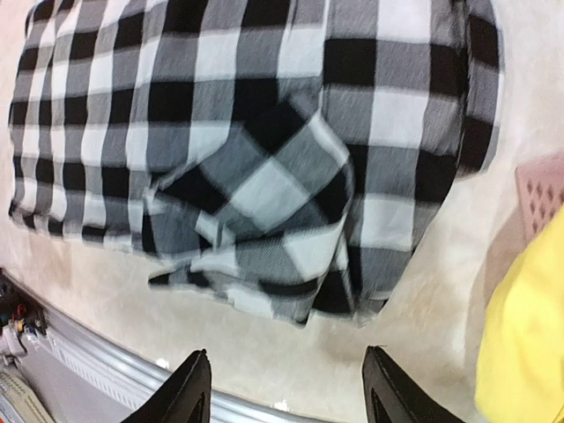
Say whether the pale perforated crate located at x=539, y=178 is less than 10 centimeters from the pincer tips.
no
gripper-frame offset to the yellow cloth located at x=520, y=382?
right: 15.0 centimeters; down: 6.7 centimeters; forward: 0.7 centimeters
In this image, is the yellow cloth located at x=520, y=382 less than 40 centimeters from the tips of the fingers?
yes
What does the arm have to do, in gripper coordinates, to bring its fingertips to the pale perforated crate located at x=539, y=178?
right: 17.1 centimeters; up: 4.4 centimeters; forward: 8.2 centimeters
